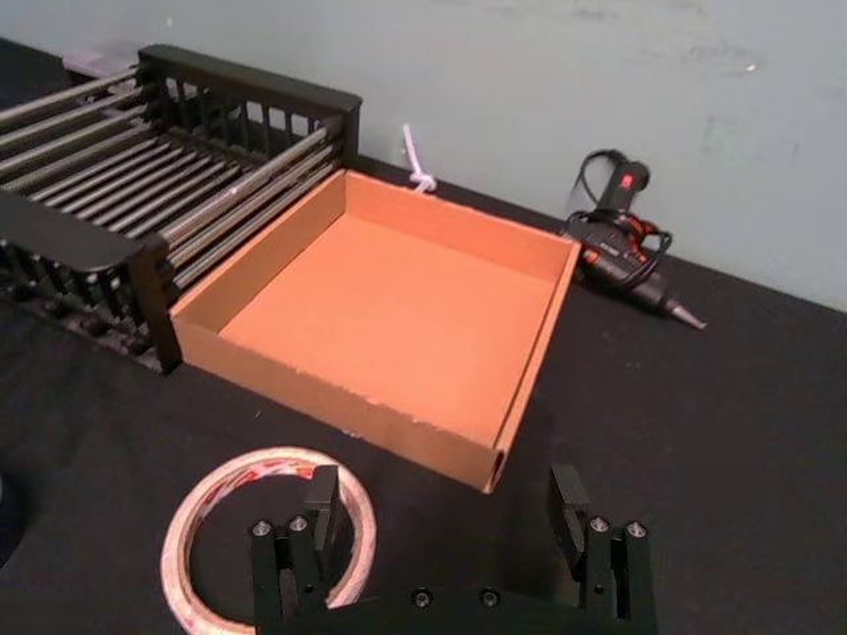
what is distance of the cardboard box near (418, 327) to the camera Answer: roughly 353 mm
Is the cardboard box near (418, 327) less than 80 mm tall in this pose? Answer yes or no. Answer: yes
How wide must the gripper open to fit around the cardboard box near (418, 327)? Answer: roughly 200 mm
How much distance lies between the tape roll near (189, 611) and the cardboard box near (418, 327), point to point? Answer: roughly 206 mm
